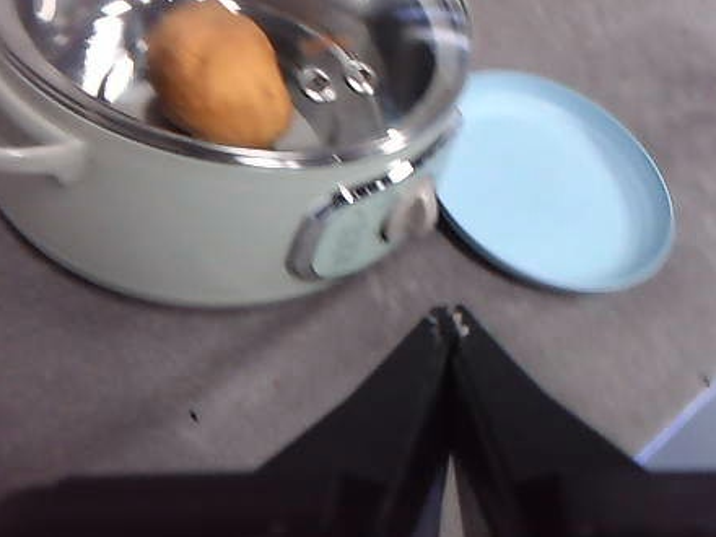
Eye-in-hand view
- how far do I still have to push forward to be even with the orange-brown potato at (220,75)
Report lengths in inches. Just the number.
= 9.9
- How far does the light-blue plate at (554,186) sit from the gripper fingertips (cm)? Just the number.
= 42.5
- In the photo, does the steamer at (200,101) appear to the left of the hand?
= Yep
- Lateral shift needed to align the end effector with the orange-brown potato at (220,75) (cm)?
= left 11.4
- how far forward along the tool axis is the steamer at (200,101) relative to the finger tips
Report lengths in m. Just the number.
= 0.248
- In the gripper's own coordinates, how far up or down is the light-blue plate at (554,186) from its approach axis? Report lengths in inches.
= down 4.9
